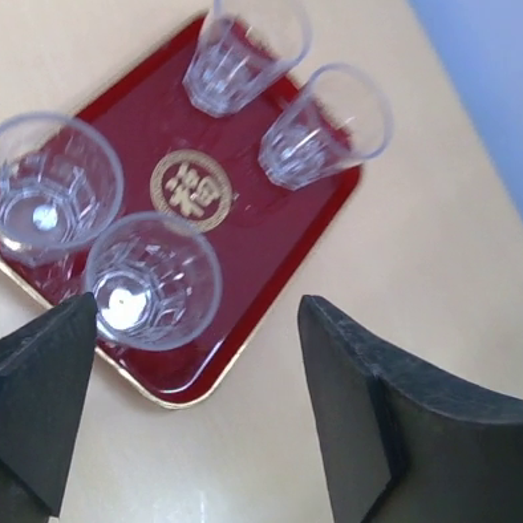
> Is the red tray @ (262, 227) left or right of the robot hand? Return JSON.
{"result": "right"}
> how far in front of the tool tip is the red tray, along the approach
Measure in cm. Return JSON.
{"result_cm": 14.9}
